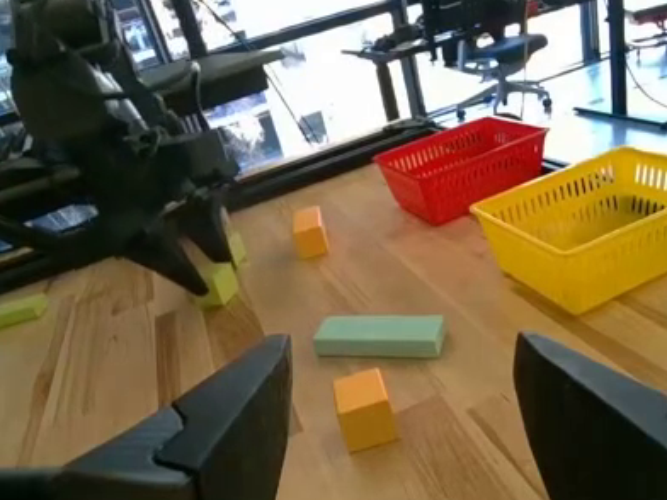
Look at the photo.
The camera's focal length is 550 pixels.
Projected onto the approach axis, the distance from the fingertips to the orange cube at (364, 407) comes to 0.152 metres.
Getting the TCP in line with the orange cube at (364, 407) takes 0.007 metres left and 0.119 metres down.
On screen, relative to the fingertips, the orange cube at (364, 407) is lower.
